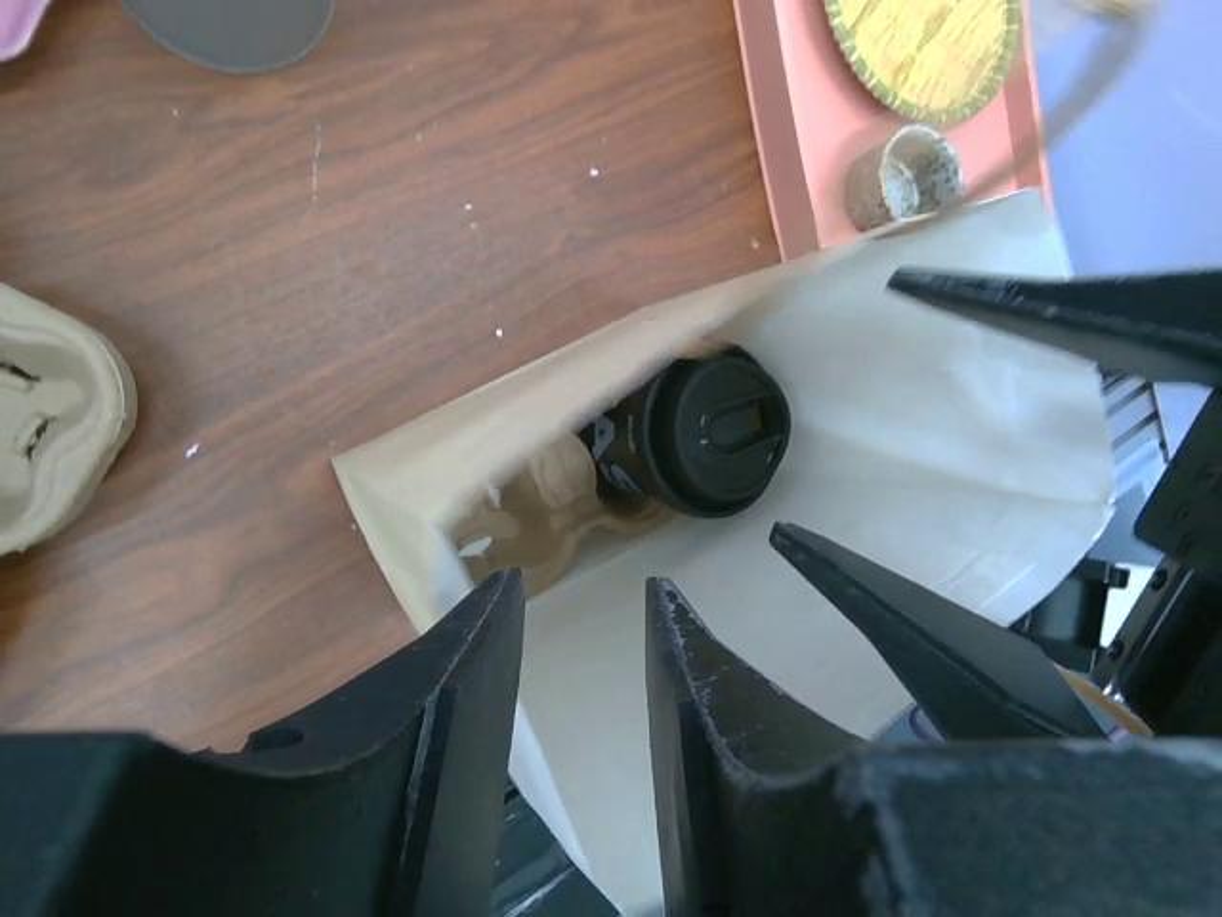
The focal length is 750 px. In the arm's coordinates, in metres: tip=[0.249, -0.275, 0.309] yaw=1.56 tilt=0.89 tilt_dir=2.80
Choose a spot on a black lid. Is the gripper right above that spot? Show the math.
Black lid: at (718, 419)
Where the gripper would land: (402, 500)
Offset right in the image ~ 0.133 m
Offset up in the image ~ 0.044 m
Image right, in the arm's axes = (cos(yaw), sin(yaw)) = (cos(1.56), sin(1.56)) = (0.011, 1.000)
Image up, in the arm's axes = (-sin(yaw), cos(yaw)) = (-1.000, 0.011)
Move = offset right * image right + offset up * image up = 0.133 * (0.011, 1.000) + 0.044 * (-1.000, 0.011) = (-0.043, 0.133) m
Target = tip + move = (0.249, -0.275) + (-0.043, 0.133) = (0.206, -0.142) m
Length of the move = sqrt((-0.043)**2 + 0.133**2) = 0.140 m
Lined up (within 0.02 m)? 0.140 >= 0.02, so no
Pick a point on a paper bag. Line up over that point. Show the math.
Paper bag: at (951, 457)
Where the gripper would land: (402, 500)
Offset right in the image ~ 0.188 m
Offset up in the image ~ 0.026 m
Image right, in the arm's axes = (cos(yaw), sin(yaw)) = (cos(1.56), sin(1.56)) = (0.011, 1.000)
Image up, in the arm's axes = (-sin(yaw), cos(yaw)) = (-1.000, 0.011)
Move = offset right * image right + offset up * image up = 0.188 * (0.011, 1.000) + 0.026 * (-1.000, 0.011) = (-0.024, 0.188) m
Target = tip + move = (0.249, -0.275) + (-0.024, 0.188) = (0.225, -0.087) m
Length of the move = sqrt((-0.024)**2 + 0.188**2) = 0.190 m
Lined up already (within 0.02 m)? 0.190 >= 0.02, so no
